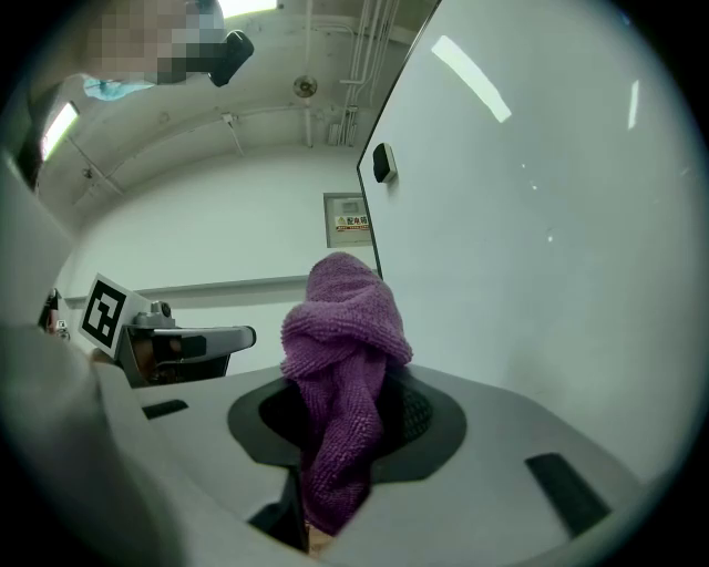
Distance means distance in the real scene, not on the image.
line length the spot at pixel column 254, row 250 to the spot at pixel column 234, row 176: 3.1 feet
the spot at pixel column 318, row 136 vs the spot at pixel column 409, row 178 depth delta: 3.9 feet
camera-nearest of the spot at pixel column 432, row 353 and the spot at pixel column 211, row 208: the spot at pixel column 432, row 353
the spot at pixel column 234, row 176 camera distance: 4.4 feet
the spot at pixel column 275, row 305 observed depth: 4.0 feet
depth of the spot at pixel column 254, row 250: 3.8 feet
